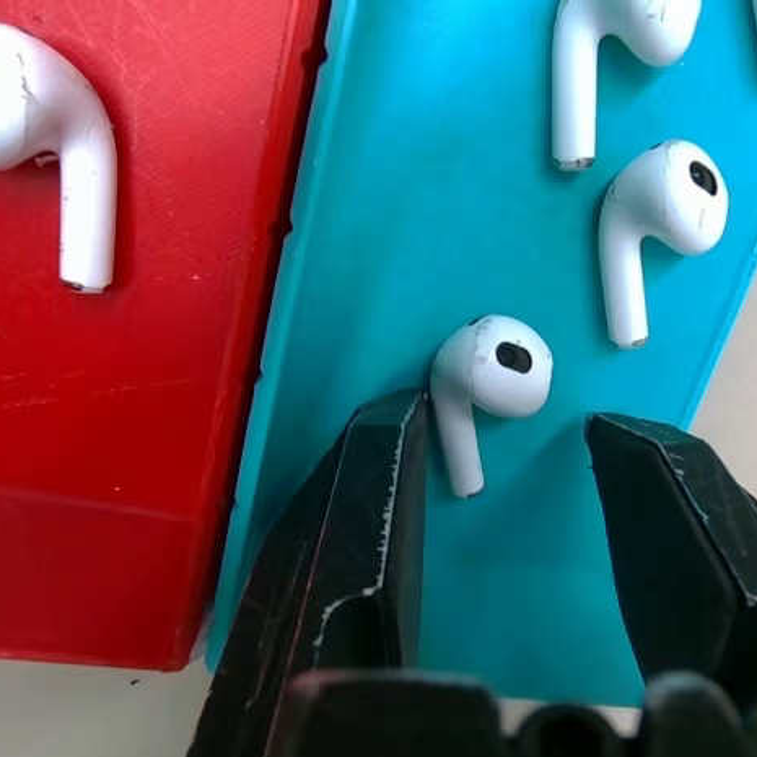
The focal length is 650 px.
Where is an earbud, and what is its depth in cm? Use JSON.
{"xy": [484, 386], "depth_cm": 8.8}
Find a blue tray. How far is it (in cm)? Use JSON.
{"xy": [428, 196], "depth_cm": 8.6}
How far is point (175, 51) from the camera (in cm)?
7.2
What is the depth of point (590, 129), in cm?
8.5
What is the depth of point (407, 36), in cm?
7.9
